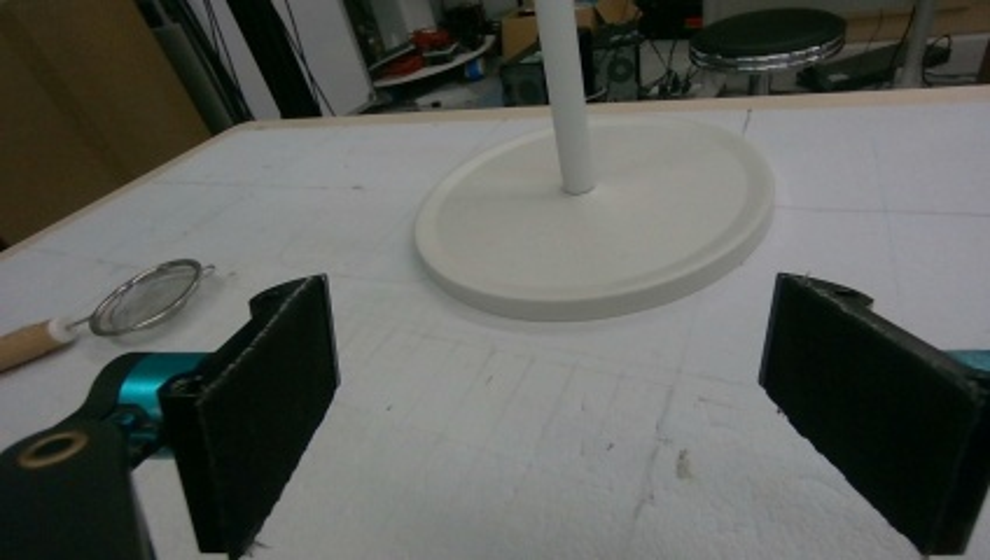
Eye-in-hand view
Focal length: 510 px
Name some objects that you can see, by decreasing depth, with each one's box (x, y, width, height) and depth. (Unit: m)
- cardboard box: [0, 0, 208, 243]; 1.656 m
- black round stool: [689, 9, 156, 87]; 1.070 m
- metal mesh strainer: [0, 259, 212, 112]; 0.350 m
- white round stand: [416, 117, 359, 205]; 0.268 m

